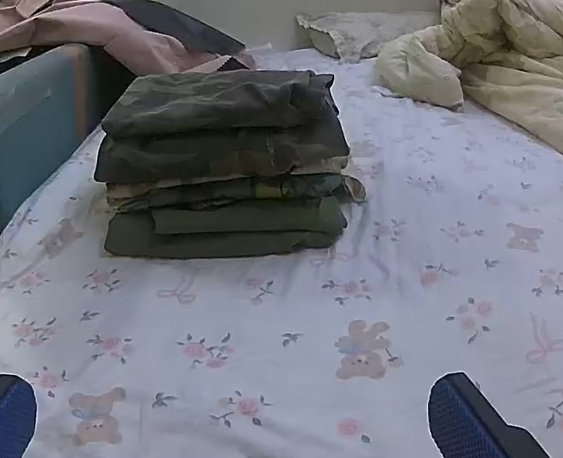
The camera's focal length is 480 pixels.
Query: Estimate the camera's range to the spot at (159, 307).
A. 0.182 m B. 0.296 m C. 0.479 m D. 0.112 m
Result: C.
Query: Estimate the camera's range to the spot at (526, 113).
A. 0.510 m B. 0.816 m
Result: B.
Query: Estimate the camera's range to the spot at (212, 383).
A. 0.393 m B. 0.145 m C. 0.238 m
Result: A.
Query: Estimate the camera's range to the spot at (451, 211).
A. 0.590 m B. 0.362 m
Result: A.
